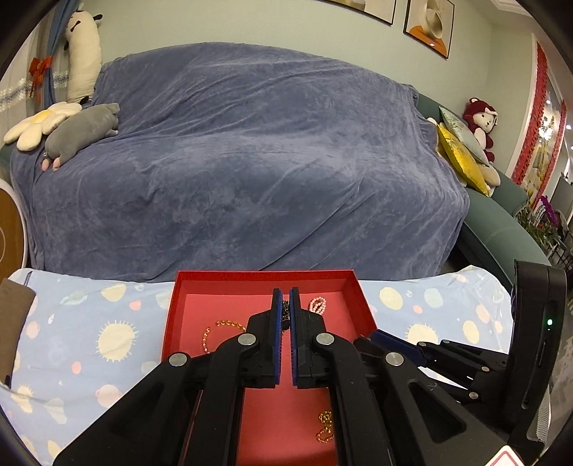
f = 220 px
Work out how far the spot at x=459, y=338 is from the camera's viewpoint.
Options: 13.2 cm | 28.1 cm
28.1 cm
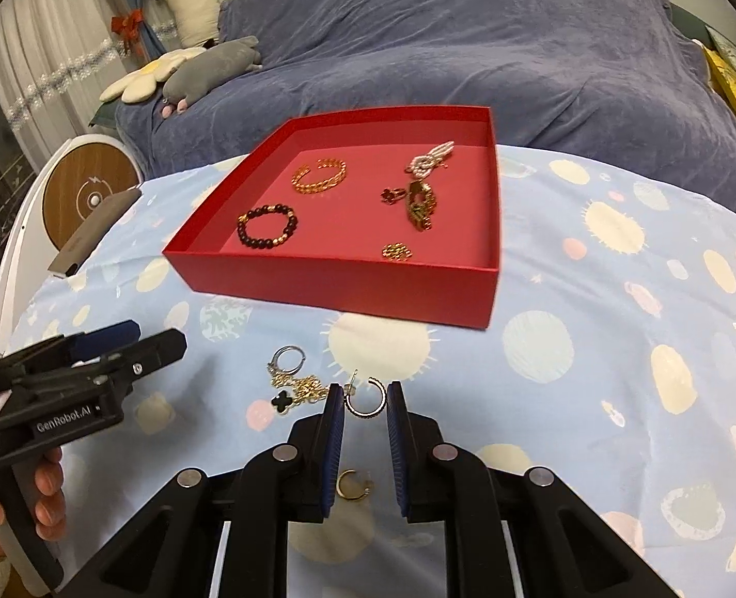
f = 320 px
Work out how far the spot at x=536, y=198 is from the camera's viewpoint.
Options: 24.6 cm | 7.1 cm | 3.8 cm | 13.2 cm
24.6 cm
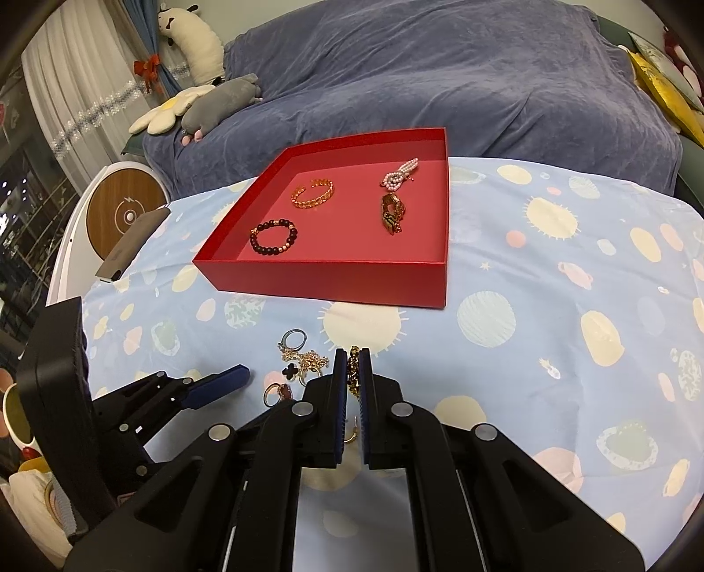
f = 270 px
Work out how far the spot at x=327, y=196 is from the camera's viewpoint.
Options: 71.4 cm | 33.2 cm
33.2 cm
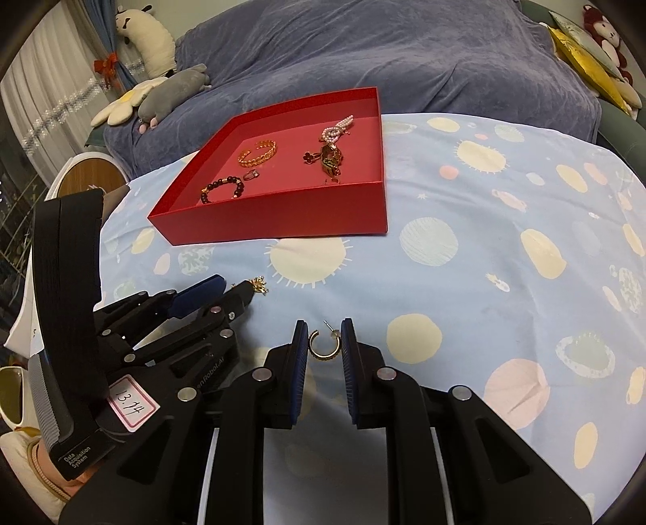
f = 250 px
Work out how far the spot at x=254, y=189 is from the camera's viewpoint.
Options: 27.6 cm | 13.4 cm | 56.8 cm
27.6 cm
